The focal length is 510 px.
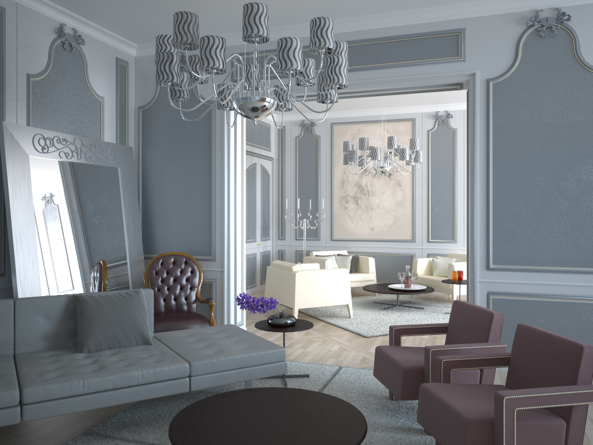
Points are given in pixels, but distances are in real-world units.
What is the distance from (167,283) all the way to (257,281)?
11.1 feet

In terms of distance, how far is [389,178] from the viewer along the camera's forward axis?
7735mm

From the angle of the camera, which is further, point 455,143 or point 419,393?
point 455,143

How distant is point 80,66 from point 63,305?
2.13 metres

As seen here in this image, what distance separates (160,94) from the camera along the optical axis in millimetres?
4805

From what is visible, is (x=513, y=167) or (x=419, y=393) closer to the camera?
(x=419, y=393)

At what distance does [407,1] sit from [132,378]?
3.16 metres

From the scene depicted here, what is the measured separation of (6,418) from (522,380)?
2.37 m

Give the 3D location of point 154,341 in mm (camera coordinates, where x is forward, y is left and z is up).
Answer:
(3204, 883, -798)

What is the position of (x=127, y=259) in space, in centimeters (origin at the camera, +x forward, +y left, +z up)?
(454, 150, -41)

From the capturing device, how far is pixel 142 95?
16.0ft

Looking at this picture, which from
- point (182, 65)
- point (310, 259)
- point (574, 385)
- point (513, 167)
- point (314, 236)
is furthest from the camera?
point (314, 236)

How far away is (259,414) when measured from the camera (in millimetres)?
2383

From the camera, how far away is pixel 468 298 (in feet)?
12.9

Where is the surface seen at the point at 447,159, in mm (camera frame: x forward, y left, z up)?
(7461, -2192, 783)

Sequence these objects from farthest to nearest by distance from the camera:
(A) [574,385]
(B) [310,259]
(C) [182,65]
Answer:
(B) [310,259] > (C) [182,65] > (A) [574,385]

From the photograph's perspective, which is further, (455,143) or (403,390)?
(455,143)

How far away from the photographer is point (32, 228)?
3.59 metres

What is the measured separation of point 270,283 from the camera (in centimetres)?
600

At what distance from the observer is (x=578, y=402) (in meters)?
2.04

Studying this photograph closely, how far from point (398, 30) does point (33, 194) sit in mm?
3018

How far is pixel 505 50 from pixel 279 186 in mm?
4888

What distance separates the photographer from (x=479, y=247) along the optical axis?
12.8 feet
